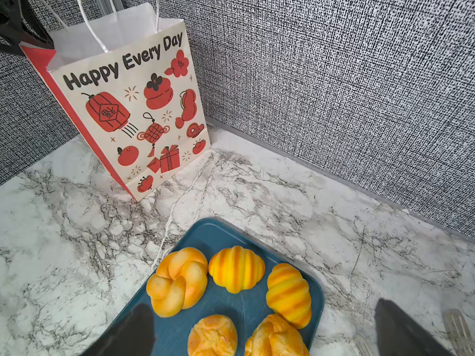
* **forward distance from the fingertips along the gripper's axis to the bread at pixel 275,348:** 0.119 metres
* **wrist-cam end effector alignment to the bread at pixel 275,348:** right by 0.014 metres / down by 0.223 metres
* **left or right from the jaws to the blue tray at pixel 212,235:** left
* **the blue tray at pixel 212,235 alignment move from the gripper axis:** left by 0.103 metres / down by 0.185 metres
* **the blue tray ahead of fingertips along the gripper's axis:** 0.292 metres
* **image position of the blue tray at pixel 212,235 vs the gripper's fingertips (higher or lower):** higher
